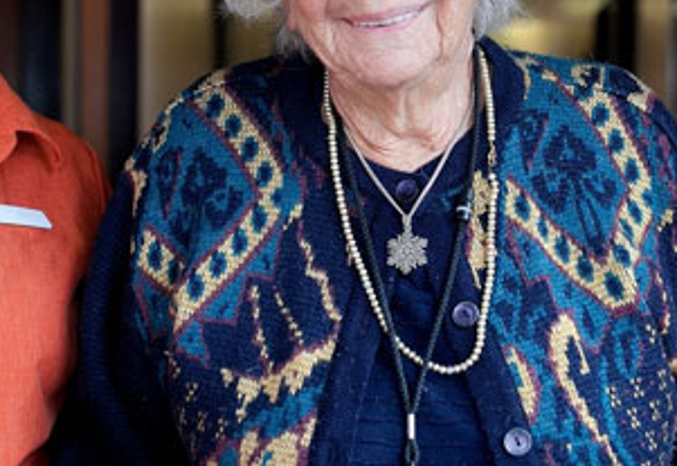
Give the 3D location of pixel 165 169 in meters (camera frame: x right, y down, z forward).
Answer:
(-0.20, -0.07, 1.50)

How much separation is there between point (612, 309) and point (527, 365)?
4.5 inches

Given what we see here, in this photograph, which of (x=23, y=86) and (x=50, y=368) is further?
(x=23, y=86)

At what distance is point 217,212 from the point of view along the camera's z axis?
1456mm

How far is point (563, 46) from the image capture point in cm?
1320

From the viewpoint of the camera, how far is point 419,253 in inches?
56.2

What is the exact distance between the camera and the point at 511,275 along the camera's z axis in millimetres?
1409

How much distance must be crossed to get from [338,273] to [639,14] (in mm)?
7317

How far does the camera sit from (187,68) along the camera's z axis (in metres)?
8.36

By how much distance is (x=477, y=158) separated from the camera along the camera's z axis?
1483 mm

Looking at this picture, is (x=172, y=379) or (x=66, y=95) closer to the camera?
(x=172, y=379)

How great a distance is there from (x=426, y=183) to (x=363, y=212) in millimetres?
83

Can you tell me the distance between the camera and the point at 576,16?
1212 cm

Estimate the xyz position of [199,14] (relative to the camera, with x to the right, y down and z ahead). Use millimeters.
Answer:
(-950, -1489, 8881)

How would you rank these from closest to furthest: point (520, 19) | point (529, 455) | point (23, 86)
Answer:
1. point (529, 455)
2. point (520, 19)
3. point (23, 86)

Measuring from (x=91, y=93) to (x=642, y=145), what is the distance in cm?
508

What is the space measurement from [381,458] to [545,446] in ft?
0.54

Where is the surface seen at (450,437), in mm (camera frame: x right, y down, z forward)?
(114, 210, 1371)

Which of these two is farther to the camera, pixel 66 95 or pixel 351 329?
pixel 66 95

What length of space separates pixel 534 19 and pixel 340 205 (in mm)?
664

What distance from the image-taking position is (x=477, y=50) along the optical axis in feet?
5.20

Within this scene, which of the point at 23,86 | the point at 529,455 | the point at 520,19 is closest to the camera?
the point at 529,455

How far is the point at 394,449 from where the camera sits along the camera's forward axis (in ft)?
4.48
